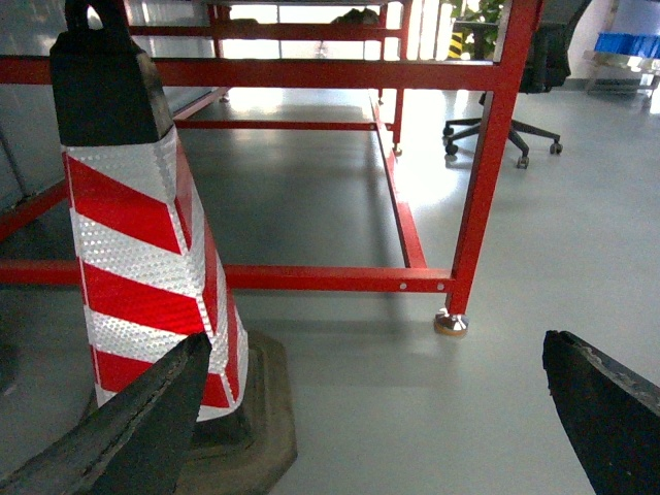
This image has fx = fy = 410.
Q1. Estimate the distance from the camera to the surface at (328, 447).
A1. roughly 70cm

Q2. What's the z-distance of the surface at (106, 174) from the camera?
A2. roughly 46cm

Q3. How far from the camera would you say the surface at (231, 365) is?
A3. roughly 63cm

Q4. Let me know whether the surface at (101, 459) is farther from the camera than 10cm.
A4. no

Q5. Find the distance between the surface at (151, 211) and the surface at (106, 174).
A5. roughly 6cm

Q6. Who is nearer to the camera, the surface at (270, 344) or the surface at (151, 211)?
A6. the surface at (151, 211)

Q7. What's the straight distance from the surface at (270, 344) over to the surface at (21, 207)?
A7. roughly 87cm

Q8. Distance of the surface at (21, 207) from the lens?
A8. roughly 116cm

